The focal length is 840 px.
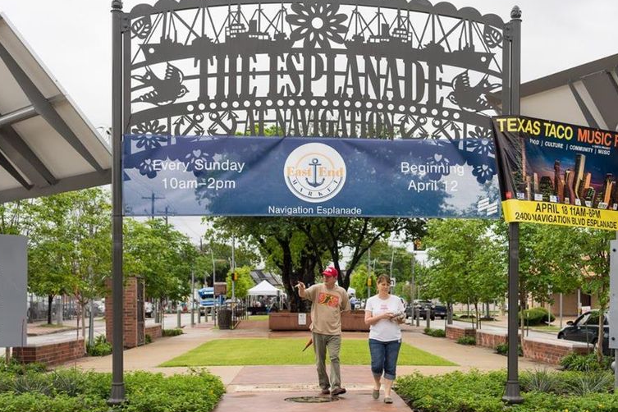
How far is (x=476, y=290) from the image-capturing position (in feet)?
86.1

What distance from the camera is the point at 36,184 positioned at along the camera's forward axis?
38.2ft

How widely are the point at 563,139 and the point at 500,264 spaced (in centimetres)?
1441

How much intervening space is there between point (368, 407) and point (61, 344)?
1078 centimetres

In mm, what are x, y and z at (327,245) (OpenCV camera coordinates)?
(835, 1836, 38615)

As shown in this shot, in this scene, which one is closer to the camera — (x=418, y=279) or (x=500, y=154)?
(x=500, y=154)

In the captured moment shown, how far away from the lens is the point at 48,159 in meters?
11.2

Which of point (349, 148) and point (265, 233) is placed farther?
point (265, 233)

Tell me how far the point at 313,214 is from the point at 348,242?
29111 millimetres

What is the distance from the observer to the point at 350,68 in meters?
10.3

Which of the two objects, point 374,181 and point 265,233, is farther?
point 265,233

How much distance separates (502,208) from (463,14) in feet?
8.26

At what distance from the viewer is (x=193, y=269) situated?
54792mm

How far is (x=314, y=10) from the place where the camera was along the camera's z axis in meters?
10.3

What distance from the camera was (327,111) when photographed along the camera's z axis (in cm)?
1030

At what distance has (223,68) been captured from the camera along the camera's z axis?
10.2m

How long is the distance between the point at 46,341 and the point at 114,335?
380 inches

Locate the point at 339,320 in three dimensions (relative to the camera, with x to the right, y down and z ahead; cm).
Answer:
(41, 153, 1117)

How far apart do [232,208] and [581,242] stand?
9575 mm

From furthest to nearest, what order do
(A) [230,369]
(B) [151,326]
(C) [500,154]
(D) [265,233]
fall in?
(D) [265,233] > (B) [151,326] > (A) [230,369] > (C) [500,154]

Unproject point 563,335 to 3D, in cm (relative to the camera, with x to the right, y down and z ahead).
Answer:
(786, 399, 2580)

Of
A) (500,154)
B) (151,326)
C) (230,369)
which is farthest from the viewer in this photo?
(151,326)

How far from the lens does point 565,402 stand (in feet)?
30.4
